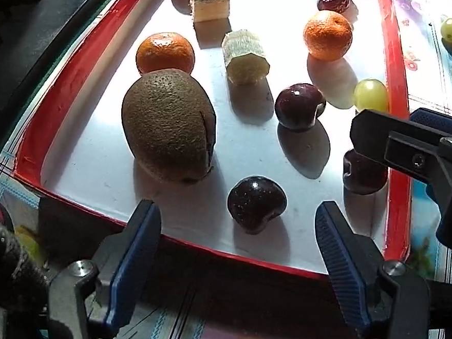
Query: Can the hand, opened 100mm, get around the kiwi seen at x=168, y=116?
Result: yes
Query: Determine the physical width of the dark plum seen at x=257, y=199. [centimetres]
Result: approx. 2.6cm
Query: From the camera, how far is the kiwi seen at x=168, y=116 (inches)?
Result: approx. 5.6in
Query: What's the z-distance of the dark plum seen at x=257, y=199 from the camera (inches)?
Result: approx. 5.6in
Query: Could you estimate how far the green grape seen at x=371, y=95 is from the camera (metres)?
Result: approx. 0.184m
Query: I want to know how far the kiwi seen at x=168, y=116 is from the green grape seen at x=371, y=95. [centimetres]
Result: approx. 12.2cm
